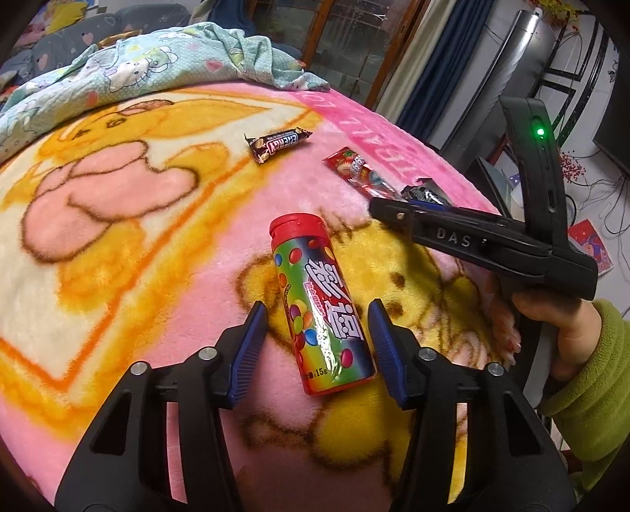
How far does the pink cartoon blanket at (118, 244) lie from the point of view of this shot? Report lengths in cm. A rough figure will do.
11 centimetres

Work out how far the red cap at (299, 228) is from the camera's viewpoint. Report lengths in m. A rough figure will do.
0.12 metres

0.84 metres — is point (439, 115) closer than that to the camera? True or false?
false

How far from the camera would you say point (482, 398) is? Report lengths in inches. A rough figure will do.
2 inches

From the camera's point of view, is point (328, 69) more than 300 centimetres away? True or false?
false

